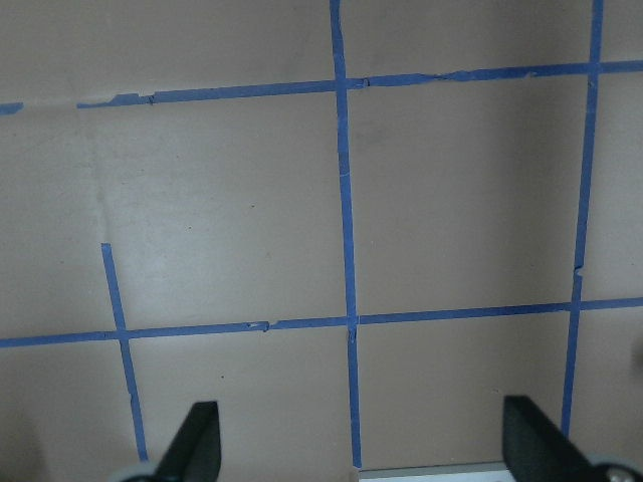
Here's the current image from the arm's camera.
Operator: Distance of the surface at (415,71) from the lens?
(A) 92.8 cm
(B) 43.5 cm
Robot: B
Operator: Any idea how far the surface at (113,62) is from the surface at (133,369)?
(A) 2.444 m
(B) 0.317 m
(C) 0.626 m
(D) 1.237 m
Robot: B
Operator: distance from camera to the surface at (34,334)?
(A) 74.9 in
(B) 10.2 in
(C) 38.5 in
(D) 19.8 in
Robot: D
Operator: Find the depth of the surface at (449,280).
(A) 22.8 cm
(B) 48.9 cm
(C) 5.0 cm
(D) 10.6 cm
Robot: B
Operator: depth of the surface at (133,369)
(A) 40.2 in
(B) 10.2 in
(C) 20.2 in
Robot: C
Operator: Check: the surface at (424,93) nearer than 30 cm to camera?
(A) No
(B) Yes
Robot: A
